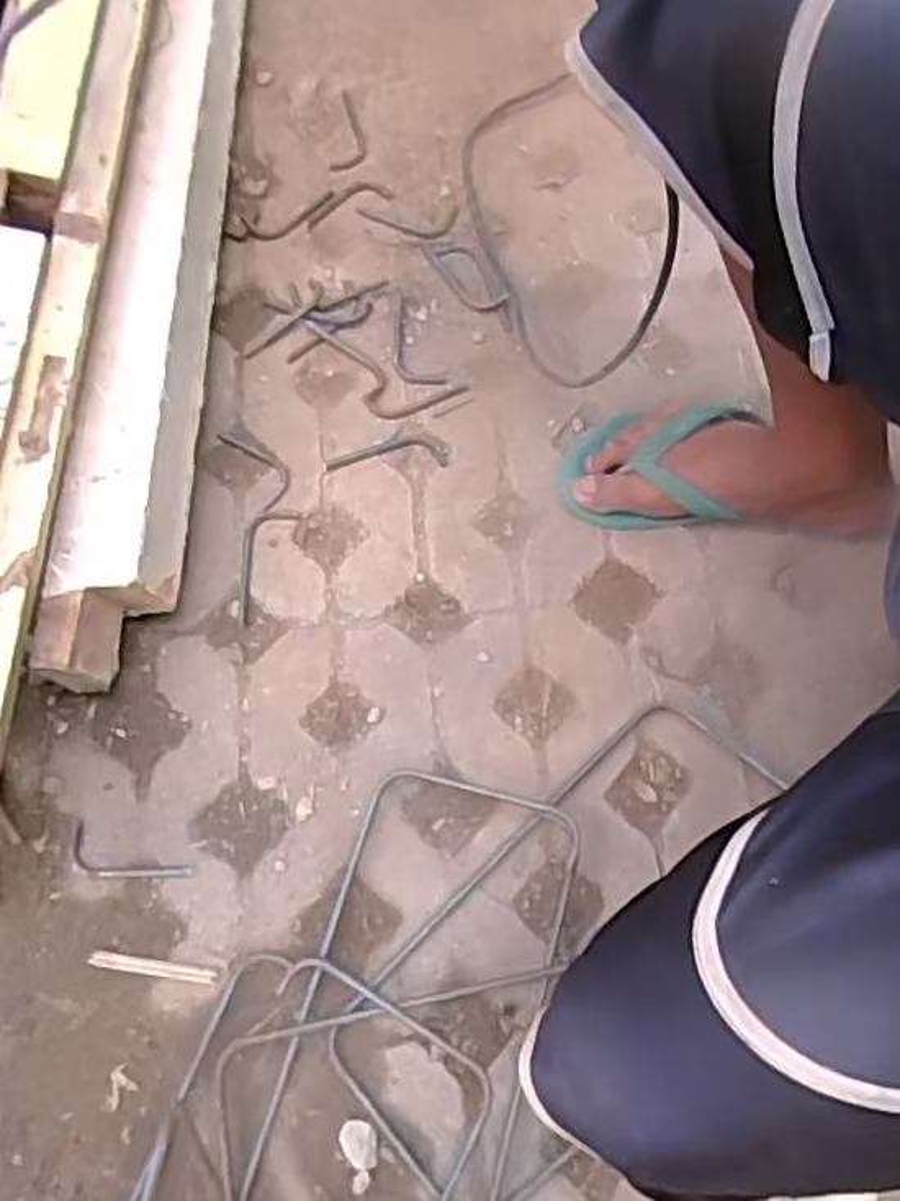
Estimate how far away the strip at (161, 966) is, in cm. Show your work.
Endpoints: (88, 957), (218, 979)
Actual span ≈ 9.2 cm
Span in the image = sqrt((218 - 88)^2 + (979 - 957)^2) = 132 px
Focal length ≈ 950 px
Distance = focal length * actual span / span in the image = 950 * 9.2 / 132 = 66.2 cm
